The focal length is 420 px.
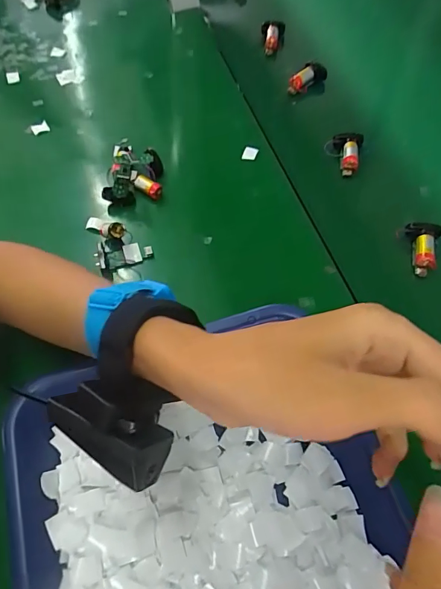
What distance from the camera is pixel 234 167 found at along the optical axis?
48.1 centimetres

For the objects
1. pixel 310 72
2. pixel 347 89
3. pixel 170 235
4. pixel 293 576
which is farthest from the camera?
pixel 347 89

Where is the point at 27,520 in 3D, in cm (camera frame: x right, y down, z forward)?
(-13.1, 15.3, 28.5)

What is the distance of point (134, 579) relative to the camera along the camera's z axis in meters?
0.27

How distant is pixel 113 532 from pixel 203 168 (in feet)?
1.23

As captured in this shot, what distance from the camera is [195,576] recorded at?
0.27 metres

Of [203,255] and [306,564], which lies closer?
[306,564]

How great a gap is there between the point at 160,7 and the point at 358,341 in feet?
2.23

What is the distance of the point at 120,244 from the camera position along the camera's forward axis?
412mm

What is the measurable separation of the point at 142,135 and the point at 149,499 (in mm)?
408

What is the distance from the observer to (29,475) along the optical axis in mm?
298

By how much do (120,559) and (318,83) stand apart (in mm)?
561

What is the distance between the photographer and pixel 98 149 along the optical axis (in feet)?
1.63

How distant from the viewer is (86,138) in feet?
1.67

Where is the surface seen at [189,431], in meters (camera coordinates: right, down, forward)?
(-0.024, 0.106, 0.325)

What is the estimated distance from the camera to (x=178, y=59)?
57.6cm

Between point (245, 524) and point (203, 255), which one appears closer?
point (245, 524)

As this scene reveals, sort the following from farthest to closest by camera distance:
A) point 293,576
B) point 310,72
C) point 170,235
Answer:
point 310,72 → point 170,235 → point 293,576

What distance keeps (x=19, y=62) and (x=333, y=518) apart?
2.171 feet

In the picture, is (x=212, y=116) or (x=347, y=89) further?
(x=347, y=89)

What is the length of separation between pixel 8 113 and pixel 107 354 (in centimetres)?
46.2

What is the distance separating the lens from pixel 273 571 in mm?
274

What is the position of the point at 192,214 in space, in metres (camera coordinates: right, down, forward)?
(-0.031, -0.089, 0.466)
